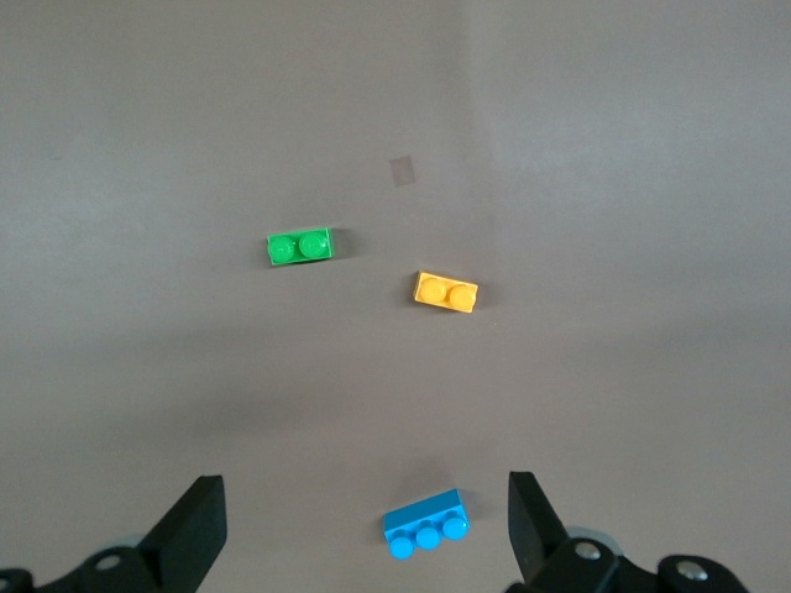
Question: For the green two-stud brick at (300, 246) to switch to the other side of the gripper, must it move right or left in the camera's view?
Answer: right

Question: Is the list [the green two-stud brick at (300, 246), the block at (433, 519)] already sorted by image x from largest to smallest, with x growing rightward?
Answer: no

